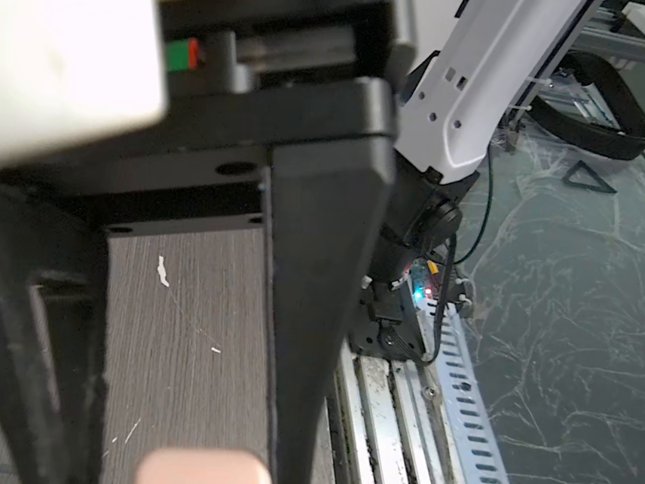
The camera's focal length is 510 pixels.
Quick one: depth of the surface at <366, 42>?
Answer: 0.09 m
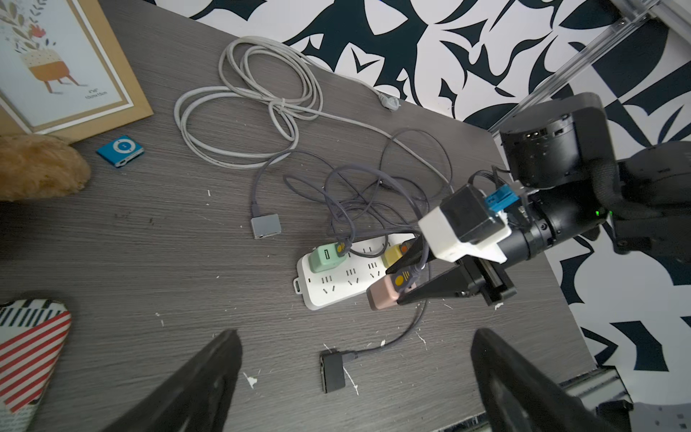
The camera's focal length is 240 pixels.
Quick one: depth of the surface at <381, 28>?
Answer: 0.58 m
